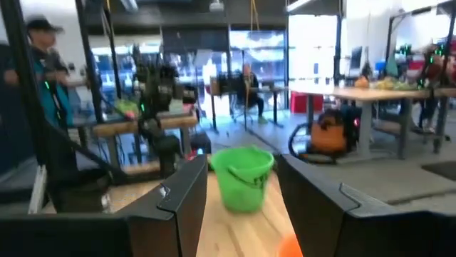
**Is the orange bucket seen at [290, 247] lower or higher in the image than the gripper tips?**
Lower.

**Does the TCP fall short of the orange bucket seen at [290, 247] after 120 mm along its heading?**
Yes.

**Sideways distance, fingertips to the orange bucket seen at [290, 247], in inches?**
Right 3.2 in.

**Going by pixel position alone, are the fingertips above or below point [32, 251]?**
Above.

